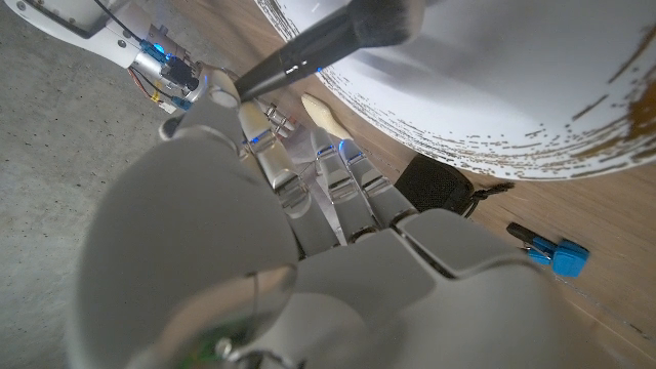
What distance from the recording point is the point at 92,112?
0.649m

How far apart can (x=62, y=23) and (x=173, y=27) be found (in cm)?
54.9

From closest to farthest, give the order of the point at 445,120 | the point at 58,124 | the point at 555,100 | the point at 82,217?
the point at 555,100 → the point at 445,120 → the point at 58,124 → the point at 82,217

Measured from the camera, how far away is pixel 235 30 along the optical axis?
0.404 meters

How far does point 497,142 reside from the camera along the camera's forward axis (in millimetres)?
149

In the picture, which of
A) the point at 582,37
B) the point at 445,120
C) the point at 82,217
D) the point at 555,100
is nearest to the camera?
the point at 582,37

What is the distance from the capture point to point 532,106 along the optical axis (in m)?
0.111

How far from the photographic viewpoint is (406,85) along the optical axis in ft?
0.573

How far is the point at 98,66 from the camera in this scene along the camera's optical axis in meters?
0.610

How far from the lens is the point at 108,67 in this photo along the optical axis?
2.044 feet

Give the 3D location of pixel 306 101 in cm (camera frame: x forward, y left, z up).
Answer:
(41.7, 2.9, 14.6)

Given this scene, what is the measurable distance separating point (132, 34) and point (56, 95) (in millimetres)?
561

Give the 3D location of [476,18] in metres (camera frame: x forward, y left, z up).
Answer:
(0.096, -0.064, 0.066)

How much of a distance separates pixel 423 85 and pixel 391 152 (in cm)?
20.4

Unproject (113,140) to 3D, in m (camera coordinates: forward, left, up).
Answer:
(0.715, 0.653, 0.140)

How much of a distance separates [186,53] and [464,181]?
0.395m

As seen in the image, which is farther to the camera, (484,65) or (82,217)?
(82,217)

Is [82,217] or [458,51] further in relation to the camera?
[82,217]

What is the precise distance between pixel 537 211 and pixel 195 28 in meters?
0.893

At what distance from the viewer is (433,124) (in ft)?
0.625

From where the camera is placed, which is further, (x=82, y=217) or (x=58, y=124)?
(x=82, y=217)

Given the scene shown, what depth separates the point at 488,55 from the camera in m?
0.106

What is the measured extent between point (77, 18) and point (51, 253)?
2.981ft
